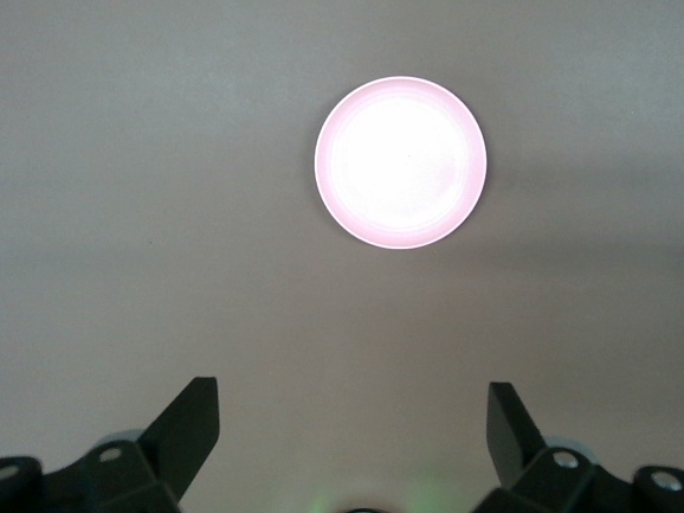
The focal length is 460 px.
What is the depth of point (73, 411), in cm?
65.5
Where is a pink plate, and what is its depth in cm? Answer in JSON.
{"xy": [400, 152], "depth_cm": 54.8}
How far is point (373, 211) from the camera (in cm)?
56.1
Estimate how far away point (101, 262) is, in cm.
59.9
